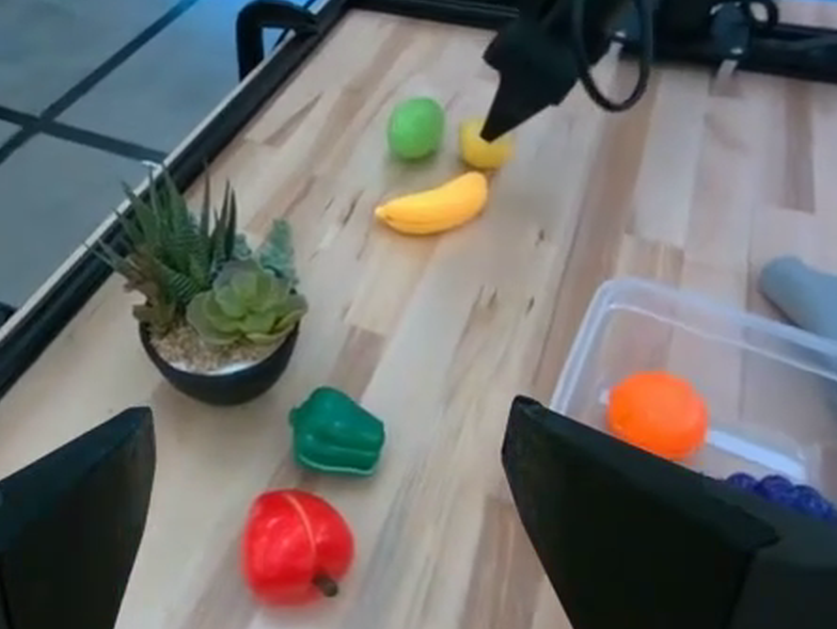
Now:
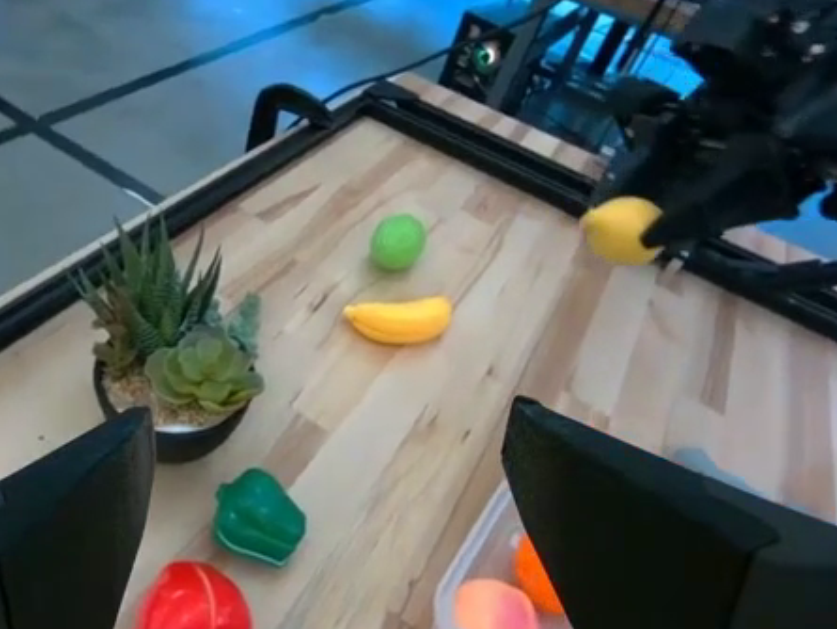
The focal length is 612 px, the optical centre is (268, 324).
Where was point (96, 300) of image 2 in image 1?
[123, 265]
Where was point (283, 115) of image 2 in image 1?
[267, 33]
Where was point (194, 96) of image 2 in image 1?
[183, 48]
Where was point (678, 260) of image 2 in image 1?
[730, 61]
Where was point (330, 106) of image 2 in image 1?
[313, 9]
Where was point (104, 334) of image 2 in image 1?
[139, 296]
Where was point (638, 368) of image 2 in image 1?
[705, 189]
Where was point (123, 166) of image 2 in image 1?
[133, 139]
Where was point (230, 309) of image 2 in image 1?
[261, 242]
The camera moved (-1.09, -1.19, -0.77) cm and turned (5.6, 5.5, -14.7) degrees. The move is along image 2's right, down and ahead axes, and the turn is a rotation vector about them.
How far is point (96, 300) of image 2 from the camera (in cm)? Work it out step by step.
In image 1: (123, 265)
Lens distortion: small
Without the rotation = (123, 265) rotated by (-5.6, -5.5, 14.7) degrees = (74, 281)
Disparity in x = 74 - 96 = -22 px
Pixels from centre = 74 - 268 = -194 px
Depth = (focal length * move right - pixels from centre * move ahead) / disparity = (612 * (-1.09) - (-194) * (-0.77)) / (-22) = (-667.08 - 149.38) / (-22) = -816.46 / (-22) = 37.1 cm
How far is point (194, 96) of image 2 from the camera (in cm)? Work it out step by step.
In image 1: (183, 48)
Lens distortion: small
Without the rotation = (183, 48) rotated by (-5.6, -5.5, 14.7) degrees = (191, 94)
Disparity in x = 191 - 194 = -3 px, too small to triangulate
Depth ≈ 261.9 cm
